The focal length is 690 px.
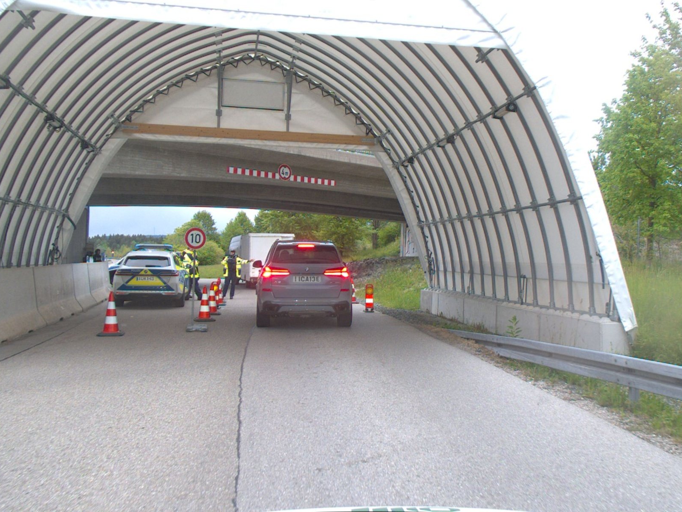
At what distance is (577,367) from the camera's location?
27.1ft

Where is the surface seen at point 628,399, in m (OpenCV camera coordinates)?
(3.05, 1.45, 7.17)

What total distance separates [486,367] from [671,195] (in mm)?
13282

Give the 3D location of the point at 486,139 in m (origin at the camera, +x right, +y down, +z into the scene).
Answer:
(2.86, -2.18, 13.38)

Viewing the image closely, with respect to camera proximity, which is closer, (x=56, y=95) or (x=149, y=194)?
(x=56, y=95)

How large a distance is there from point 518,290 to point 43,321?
9.65 meters

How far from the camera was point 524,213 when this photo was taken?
1296 cm

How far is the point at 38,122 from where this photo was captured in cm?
1340

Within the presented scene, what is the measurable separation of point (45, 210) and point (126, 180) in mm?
17864

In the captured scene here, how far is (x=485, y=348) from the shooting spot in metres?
11.3

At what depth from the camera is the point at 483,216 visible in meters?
15.0

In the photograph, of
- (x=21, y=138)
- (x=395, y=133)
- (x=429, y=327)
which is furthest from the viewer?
(x=395, y=133)

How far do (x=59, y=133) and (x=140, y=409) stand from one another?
9.87 meters

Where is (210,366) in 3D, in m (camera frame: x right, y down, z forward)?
(-1.73, 1.40, 9.22)

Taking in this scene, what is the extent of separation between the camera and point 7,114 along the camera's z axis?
465 inches

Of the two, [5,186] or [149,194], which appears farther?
[149,194]

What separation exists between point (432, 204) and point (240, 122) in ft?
18.9

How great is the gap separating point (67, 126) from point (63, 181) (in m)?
2.51

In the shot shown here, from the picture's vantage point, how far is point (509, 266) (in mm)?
14447

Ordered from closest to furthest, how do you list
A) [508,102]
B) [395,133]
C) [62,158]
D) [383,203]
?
[508,102], [62,158], [395,133], [383,203]

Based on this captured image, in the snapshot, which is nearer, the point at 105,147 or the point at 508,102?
the point at 508,102

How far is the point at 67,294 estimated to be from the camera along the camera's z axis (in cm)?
1649

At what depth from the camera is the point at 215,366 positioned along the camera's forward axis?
9.31 m
